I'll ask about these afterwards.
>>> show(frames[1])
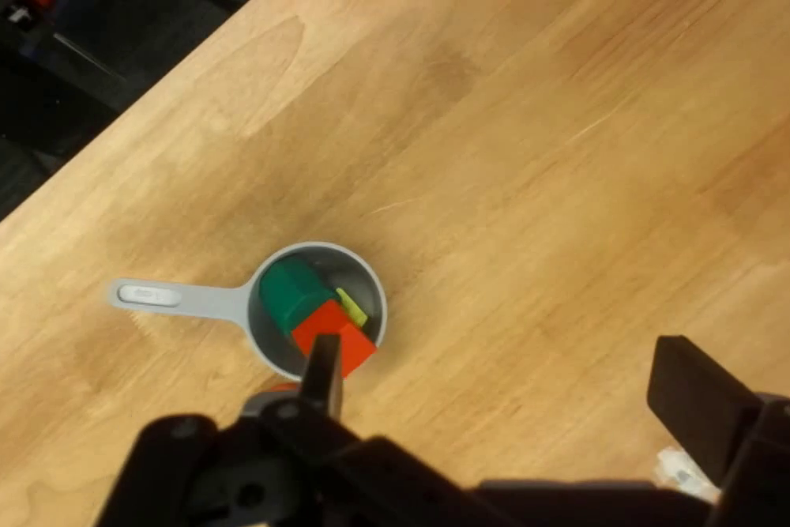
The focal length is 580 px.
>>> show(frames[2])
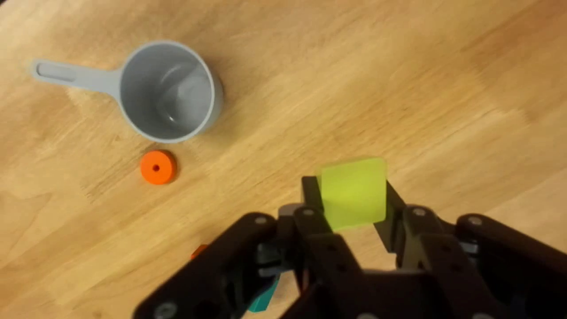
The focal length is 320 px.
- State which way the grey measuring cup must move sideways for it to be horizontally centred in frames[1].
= right
